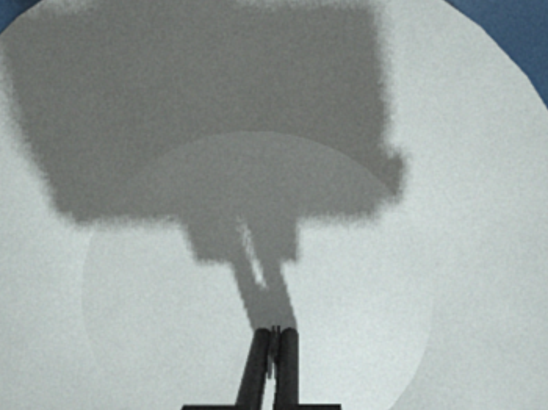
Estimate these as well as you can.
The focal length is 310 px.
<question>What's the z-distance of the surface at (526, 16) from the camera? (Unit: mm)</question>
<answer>117</answer>
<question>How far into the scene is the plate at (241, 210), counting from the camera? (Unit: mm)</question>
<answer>127</answer>
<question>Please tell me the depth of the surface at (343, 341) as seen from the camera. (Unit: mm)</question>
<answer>127</answer>
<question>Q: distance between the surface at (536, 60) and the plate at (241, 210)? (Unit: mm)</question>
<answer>128</answer>
